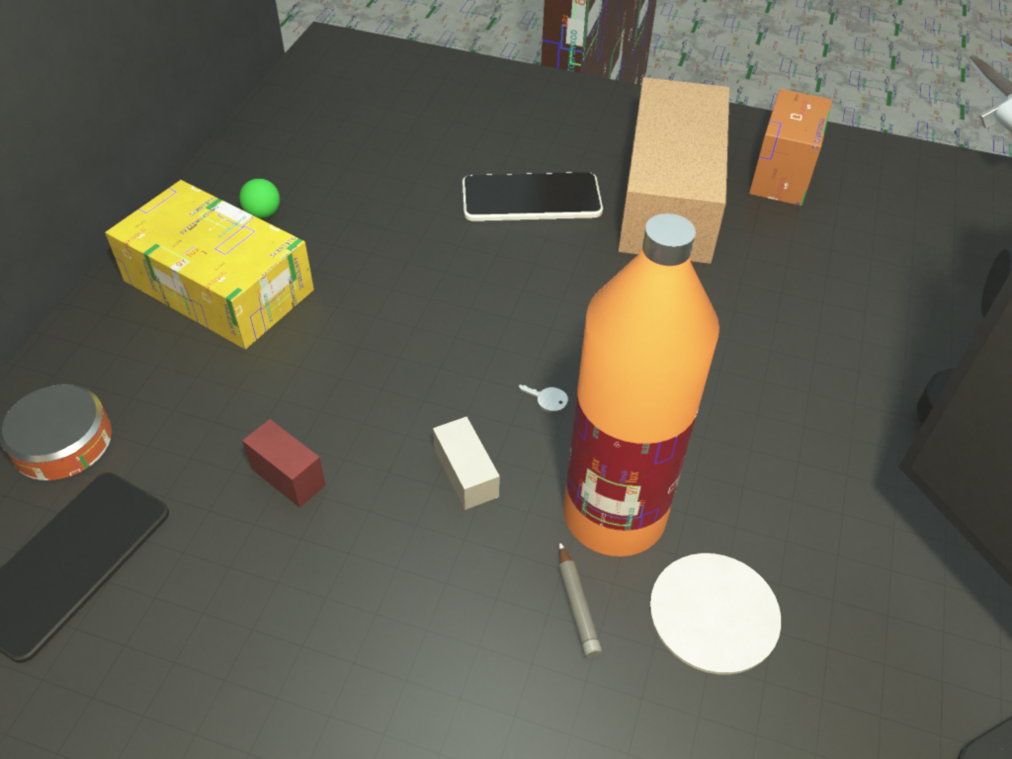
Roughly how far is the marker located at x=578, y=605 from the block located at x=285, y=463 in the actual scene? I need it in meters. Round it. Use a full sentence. A straight line from the marker located at x=578, y=605 to the block located at x=285, y=463 would be 0.27 m long.
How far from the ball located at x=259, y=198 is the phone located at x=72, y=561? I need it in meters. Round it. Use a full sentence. As the crow flies, the phone located at x=72, y=561 to the ball located at x=259, y=198 is 0.43 m.
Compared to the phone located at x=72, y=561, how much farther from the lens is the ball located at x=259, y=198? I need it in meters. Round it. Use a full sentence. Relative to the camera, the ball located at x=259, y=198 is deeper than the phone located at x=72, y=561 by 0.26 m.
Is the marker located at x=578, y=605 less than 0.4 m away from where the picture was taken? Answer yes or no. no
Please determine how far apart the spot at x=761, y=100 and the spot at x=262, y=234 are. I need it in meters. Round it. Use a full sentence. The real-world distance between the spot at x=761, y=100 and the spot at x=262, y=234 is approximately 1.96 m.
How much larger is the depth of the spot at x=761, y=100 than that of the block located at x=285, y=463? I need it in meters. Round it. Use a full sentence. From the viewpoint, the spot at x=761, y=100 is farther than the block located at x=285, y=463 by approximately 1.77 m.
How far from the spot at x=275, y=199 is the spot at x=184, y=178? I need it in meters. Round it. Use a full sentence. The distance from the spot at x=184, y=178 to the spot at x=275, y=199 is 0.14 m.
